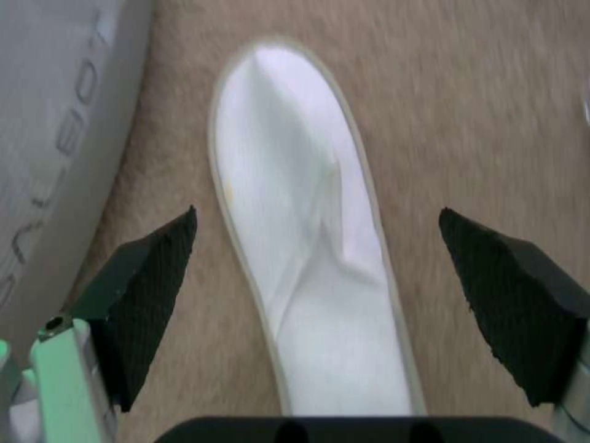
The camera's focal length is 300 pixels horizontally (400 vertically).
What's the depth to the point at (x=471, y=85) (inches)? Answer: 9.1 inches
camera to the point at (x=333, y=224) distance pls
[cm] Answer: 20.0 centimetres
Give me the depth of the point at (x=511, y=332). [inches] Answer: 3.4 inches
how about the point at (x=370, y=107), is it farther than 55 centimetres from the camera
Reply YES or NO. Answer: NO
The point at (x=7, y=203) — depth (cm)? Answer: 15.8 centimetres
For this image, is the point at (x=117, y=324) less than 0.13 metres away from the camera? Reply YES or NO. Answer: YES
